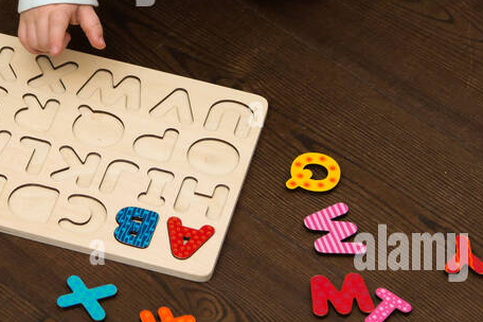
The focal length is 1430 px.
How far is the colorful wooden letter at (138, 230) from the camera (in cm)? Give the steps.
Endpoints: (115, 220), (158, 219)
Physical span ~ 3.2 cm
Span in pixels = sqrt((158 - 115)**2 + (220 - 219)**2) = 43 px
Depth = focal length * physical span / span in pixels = 1430 * 3.2 / 43 = 106.4 cm
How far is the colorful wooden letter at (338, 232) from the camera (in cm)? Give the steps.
Endpoints: (331, 205), (353, 255)
Physical span ~ 4.2 cm
Span in pixels = sqrt((353 - 331)**2 + (255 - 205)**2) = 55 px
Depth = focal length * physical span / span in pixels = 1430 * 4.2 / 55 = 109.2 cm
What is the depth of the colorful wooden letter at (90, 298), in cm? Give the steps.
Endpoints: (68, 277), (115, 295)
Physical span ~ 3.7 cm
Span in pixels = sqrt((115 - 68)**2 + (295 - 277)**2) = 50 px
Depth = focal length * physical span / span in pixels = 1430 * 3.7 / 50 = 105.8 cm
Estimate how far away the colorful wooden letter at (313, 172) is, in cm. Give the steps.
Endpoints: (286, 180), (340, 179)
Physical span ~ 4.2 cm
Span in pixels = sqrt((340 - 286)**2 + (180 - 179)**2) = 54 px
Depth = focal length * physical span / span in pixels = 1430 * 4.2 / 54 = 111.2 cm
